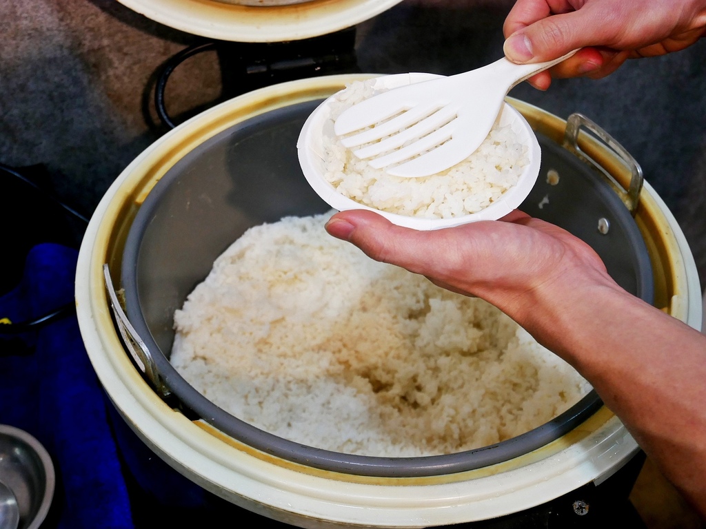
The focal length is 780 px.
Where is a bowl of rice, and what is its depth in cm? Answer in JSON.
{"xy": [427, 194], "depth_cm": 44.3}
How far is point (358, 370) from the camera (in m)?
0.54
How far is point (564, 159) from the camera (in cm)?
52.2
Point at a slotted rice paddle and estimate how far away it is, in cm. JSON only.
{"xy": [431, 118], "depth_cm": 45.3}
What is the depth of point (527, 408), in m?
0.49
